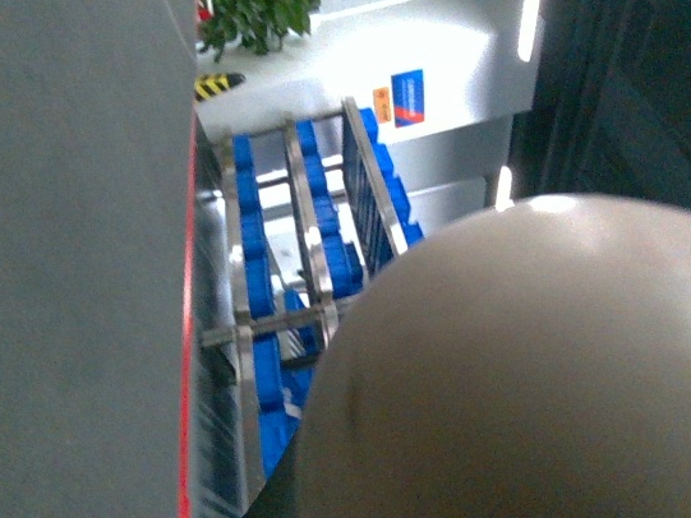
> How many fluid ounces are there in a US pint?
There are 16 US fluid ounces in a US pint.
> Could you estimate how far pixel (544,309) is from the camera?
0.081m.
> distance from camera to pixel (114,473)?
0.462m.
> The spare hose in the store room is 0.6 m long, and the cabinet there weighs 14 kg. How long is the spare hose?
The spare hose is 0.6 m long.
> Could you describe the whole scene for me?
A large, smooth, brownish-grey rounded shape fills the lower right, very close to the camera and out of focus. Behind it is a metal frame holding rows of blue containers, with a pale wall beyond. A plain grey surface with a red edge takes up the left side, and some green leaves show at the top.
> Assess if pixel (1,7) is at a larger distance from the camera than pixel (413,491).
Yes.
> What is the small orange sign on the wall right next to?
It is right next to a blue sign with some red and white on it.
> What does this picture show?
It shows a tilted, blurry view of a metal rack with blue containers, partly blocked by a large rounded brownish-grey shape up close.
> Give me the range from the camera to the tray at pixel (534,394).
0.074m.
